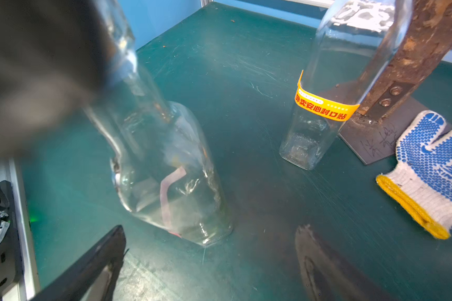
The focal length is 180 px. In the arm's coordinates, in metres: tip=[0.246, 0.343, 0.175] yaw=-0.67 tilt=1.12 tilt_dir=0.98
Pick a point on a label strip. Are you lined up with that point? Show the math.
Label strip: at (328, 109)
Spot straight below the gripper: (227, 261)
Offset right in the picture ≈ 0.118 m
Offset up in the picture ≈ 0.111 m
Picture right, in the arm's axes = (cos(yaw), sin(yaw)) = (cos(-0.67), sin(-0.67)) = (0.784, -0.621)
Picture up, in the arm's axes = (-sin(yaw), cos(yaw)) = (0.621, 0.784)
Move = offset right × picture right + offset up × picture up = 0.118 × (0.784, -0.621) + 0.111 × (0.621, 0.784) = (0.161, 0.014) m
New position = tip + move = (0.246, 0.343) + (0.161, 0.014) = (0.407, 0.357) m
Length of the move = √(0.161² + 0.014²) = 0.162 m
Lined up (within 0.02 m)? 0.162 ≥ 0.02, so no
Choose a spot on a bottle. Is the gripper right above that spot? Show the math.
Bottle: at (365, 23)
Spot straight below the gripper: (227, 261)
Offset right in the picture ≈ 0.118 m
Offset up in the picture ≈ 0.117 m
Picture right, in the arm's axes = (cos(yaw), sin(yaw)) = (cos(-0.67), sin(-0.67)) = (0.784, -0.621)
Picture up, in the arm's axes = (-sin(yaw), cos(yaw)) = (0.621, 0.784)
Move = offset right × picture right + offset up × picture up = 0.118 × (0.784, -0.621) + 0.117 × (0.621, 0.784) = (0.165, 0.018) m
New position = tip + move = (0.246, 0.343) + (0.165, 0.018) = (0.411, 0.361) m
Length of the move = √(0.165² + 0.018²) = 0.166 m
Lined up (within 0.02 m)? 0.166 ≥ 0.02, so no
